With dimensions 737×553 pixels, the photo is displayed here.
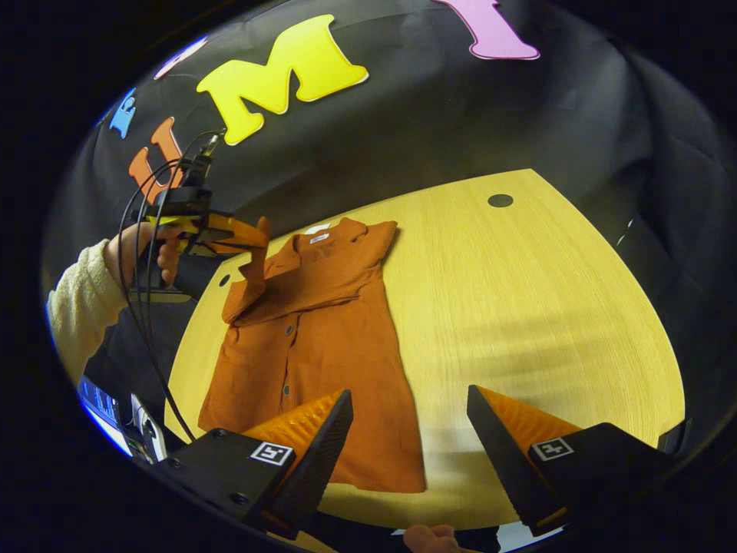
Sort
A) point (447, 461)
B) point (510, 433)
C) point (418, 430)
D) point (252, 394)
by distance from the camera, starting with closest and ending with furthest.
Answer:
point (510, 433) < point (447, 461) < point (418, 430) < point (252, 394)

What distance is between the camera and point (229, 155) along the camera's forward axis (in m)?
0.468

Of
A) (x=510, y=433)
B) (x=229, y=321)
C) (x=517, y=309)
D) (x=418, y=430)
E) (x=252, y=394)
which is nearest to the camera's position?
(x=510, y=433)

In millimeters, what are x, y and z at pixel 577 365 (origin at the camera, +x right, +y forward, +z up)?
(230, 185, -116)

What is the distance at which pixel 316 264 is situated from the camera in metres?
0.525

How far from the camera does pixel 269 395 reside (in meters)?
0.338

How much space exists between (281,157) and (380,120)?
24.2 centimetres

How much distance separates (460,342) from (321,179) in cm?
51.5

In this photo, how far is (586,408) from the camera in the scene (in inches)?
5.76

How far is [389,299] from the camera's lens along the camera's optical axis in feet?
1.291

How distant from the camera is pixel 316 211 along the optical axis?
2.174 ft

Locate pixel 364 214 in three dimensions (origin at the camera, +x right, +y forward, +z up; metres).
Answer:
(-0.015, 0.632, 0.183)

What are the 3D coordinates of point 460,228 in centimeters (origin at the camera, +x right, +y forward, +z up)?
(17.2, 43.8, 10.5)

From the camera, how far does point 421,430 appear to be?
228 millimetres

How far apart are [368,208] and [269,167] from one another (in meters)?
0.295

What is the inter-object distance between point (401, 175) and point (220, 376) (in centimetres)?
66.3

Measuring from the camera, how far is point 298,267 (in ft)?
1.825

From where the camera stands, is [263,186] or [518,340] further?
[263,186]

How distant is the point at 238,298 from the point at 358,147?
498mm

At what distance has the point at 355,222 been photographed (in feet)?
1.910

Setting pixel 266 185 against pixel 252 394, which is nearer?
pixel 252 394

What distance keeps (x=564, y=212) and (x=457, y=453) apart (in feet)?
1.582

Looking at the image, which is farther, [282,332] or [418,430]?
[282,332]
